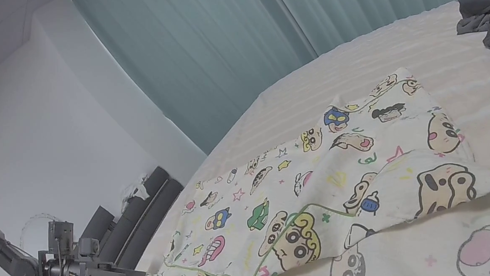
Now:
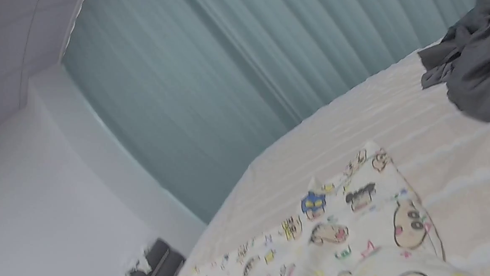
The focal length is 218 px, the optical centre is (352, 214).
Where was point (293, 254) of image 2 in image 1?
[311, 162]
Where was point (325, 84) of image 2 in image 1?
[348, 24]
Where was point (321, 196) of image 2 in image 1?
[345, 113]
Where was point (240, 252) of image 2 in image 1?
[250, 165]
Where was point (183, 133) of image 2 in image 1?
[192, 59]
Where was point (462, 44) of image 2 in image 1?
out of view
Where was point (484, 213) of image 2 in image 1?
out of view
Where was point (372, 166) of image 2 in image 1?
[402, 89]
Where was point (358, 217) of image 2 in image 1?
[387, 126]
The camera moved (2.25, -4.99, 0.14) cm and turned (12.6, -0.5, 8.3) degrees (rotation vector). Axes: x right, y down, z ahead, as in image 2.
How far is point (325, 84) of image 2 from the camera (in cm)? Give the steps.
In image 1: (348, 24)
Lens distortion: too large to triangulate
Depth ≈ 131.7 cm
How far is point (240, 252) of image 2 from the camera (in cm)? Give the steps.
In image 1: (250, 165)
Lens distortion: too large to triangulate
Depth ≈ 39.6 cm
